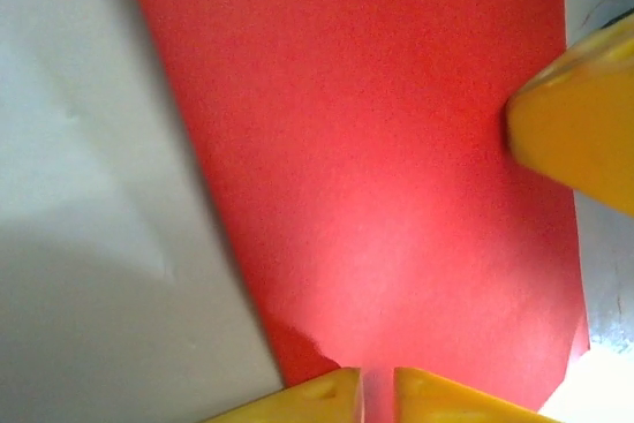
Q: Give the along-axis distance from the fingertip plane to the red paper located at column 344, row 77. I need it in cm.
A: 1.2 centimetres
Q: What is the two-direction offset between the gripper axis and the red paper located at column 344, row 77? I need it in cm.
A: 0.6 centimetres to the left; 6.1 centimetres up
